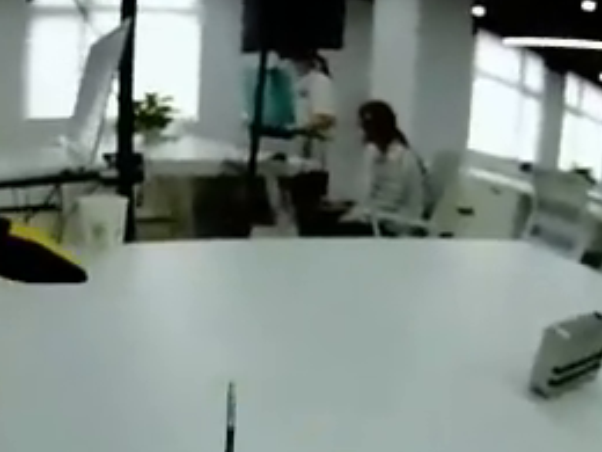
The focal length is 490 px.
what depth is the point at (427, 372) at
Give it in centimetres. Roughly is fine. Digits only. 44
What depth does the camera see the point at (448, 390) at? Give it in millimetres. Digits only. 403
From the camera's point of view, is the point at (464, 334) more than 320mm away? Yes.
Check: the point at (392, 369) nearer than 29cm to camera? No.
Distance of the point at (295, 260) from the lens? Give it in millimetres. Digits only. 735
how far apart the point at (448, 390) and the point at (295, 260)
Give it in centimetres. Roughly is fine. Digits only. 37
